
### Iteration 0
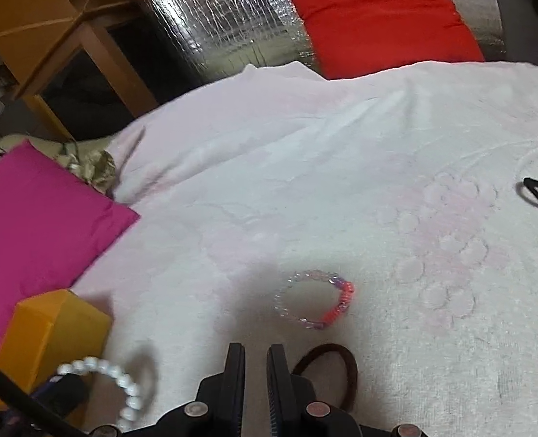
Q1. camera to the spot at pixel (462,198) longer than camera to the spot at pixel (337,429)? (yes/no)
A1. Yes


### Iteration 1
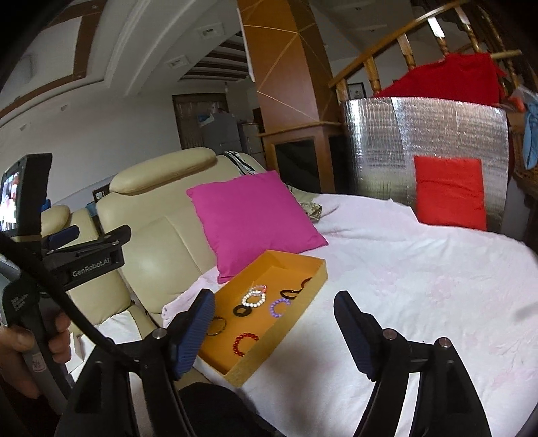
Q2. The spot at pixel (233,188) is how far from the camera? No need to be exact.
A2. 0.71m

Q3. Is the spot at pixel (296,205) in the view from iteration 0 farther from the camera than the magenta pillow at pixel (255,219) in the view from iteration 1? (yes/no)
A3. No

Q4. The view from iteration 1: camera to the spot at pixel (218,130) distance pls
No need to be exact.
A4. 3.99m

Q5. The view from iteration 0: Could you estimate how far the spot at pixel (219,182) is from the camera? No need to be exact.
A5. 0.40m

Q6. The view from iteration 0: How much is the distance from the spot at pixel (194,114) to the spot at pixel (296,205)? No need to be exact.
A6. 0.33m

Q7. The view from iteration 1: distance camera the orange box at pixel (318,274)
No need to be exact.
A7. 0.48m

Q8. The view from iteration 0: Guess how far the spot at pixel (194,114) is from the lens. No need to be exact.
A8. 0.51m

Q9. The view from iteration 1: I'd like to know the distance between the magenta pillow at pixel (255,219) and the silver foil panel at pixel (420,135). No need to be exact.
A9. 0.97m

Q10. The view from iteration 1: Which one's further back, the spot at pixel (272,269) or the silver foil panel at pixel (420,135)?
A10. The silver foil panel at pixel (420,135)

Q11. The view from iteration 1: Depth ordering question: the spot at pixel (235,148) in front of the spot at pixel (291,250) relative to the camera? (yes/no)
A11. No

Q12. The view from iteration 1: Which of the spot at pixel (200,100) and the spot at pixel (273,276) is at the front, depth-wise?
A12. The spot at pixel (273,276)

